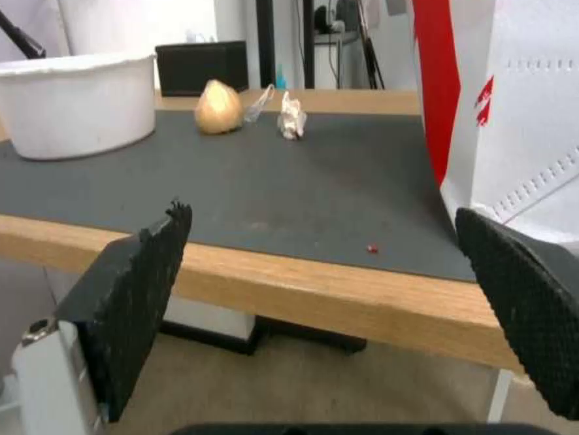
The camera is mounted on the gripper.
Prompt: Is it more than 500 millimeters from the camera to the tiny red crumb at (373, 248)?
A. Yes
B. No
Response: B

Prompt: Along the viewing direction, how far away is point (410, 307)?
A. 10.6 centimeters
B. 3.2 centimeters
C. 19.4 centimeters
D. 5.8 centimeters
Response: C

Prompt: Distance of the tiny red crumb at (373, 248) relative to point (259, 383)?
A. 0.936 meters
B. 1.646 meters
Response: A

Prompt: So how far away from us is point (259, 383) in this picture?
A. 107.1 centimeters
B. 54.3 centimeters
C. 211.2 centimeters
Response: A

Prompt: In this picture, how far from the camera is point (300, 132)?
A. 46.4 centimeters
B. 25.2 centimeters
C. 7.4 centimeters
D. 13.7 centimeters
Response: A

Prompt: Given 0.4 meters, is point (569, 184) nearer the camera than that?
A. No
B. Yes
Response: B

